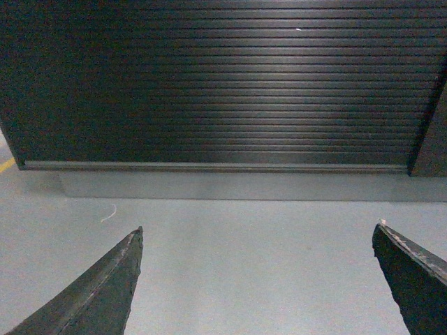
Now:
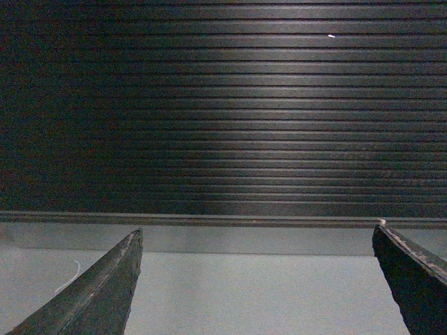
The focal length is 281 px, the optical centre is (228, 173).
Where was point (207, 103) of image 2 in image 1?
[218, 75]
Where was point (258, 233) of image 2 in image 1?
[255, 181]
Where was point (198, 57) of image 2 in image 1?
[212, 42]
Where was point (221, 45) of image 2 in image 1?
[228, 33]
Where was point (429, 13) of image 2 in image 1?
[366, 12]
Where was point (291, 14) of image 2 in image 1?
[276, 12]
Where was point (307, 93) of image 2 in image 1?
[288, 68]
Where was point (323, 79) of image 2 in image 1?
[298, 57]
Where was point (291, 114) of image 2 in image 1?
[277, 83]
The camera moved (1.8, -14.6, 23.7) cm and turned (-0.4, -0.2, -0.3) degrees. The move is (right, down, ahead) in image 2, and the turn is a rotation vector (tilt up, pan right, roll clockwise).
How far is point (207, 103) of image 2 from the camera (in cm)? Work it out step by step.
Match in image 1: (218, 75)
Lens distortion: small
Without the rotation = (218, 75) rotated by (0.4, 0.2, 0.3) degrees = (219, 73)
Shift in y = 73 - 103 = -30 px
Pixels from centre = 73 - 173 = -100 px
Depth = (focal length × move down - pixels from centre × move ahead) / shift = (281 × (-14.6) - (-100) × 23.7) / (-30) = (-4102.6 - (-2370)) / (-30) = -1732.6 / (-30) = 57.8 cm
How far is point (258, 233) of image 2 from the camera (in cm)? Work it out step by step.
Match in image 1: (255, 181)
Lens distortion: small
Without the rotation = (255, 181) rotated by (0.4, 0.2, 0.3) degrees = (256, 179)
Shift in y = 179 - 233 = -54 px
Pixels from centre = 179 - 173 = 6 px
Depth = (focal length × move down - pixels from centre × move ahead) / shift = (281 × (-14.6) - 6 × 23.7) / (-54) = (-4102.6 - 142.2) / (-54) = -4244.8 / (-54) = 78.6 cm
